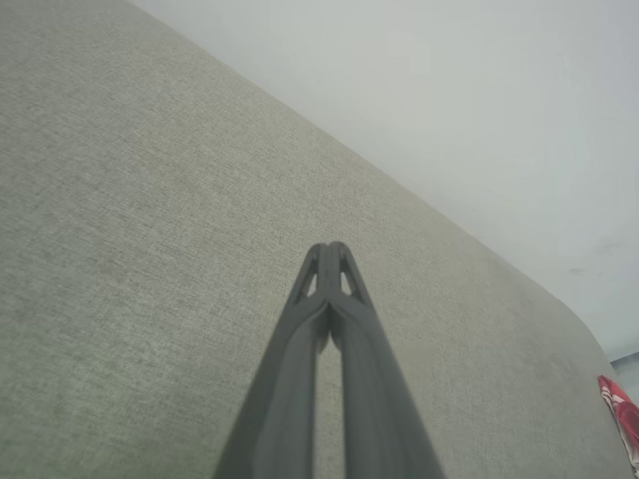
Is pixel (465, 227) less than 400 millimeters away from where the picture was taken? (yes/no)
no
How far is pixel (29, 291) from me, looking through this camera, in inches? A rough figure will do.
Pixel (29, 291) sits about 6 inches away.
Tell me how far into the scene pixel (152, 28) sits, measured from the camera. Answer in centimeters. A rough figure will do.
36 centimeters, roughly.
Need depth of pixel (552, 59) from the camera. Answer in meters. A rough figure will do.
Somewhere near 0.49 meters.
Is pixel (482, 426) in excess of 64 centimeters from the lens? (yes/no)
no
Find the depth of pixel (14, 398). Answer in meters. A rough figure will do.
It's roughly 0.13 meters from the lens.
